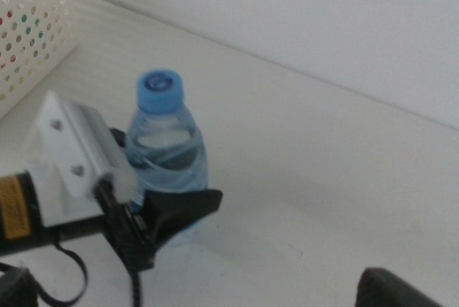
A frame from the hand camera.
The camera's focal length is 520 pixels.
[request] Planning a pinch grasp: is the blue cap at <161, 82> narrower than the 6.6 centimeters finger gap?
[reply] Yep.
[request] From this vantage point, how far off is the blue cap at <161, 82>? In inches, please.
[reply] About 13.9 inches.
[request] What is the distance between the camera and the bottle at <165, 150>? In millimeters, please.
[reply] About 370 millimeters.
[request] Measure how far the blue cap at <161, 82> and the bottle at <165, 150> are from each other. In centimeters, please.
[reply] About 4.8 centimeters.
